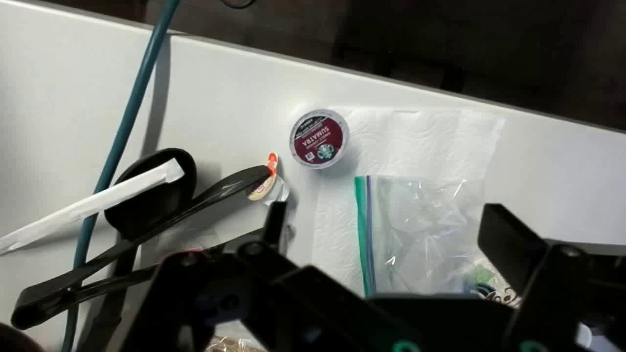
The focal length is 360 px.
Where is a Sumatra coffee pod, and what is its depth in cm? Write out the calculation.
Location: (318, 139)
Opposite edges: (308, 167), (329, 110)
Span in the image = sqrt((329 - 308)^2 + (167 - 110)^2) = 61 px
Actual span: about 5.0 cm
Depth = focal length * actual span / span in the image = 360 * 5.0 / 61 = 29.5 cm
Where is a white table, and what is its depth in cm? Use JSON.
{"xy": [220, 93], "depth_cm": 29.5}
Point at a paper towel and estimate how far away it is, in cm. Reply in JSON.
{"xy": [338, 234], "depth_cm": 38.7}
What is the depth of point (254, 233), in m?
0.362
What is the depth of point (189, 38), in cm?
27.5
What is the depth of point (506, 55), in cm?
126.0
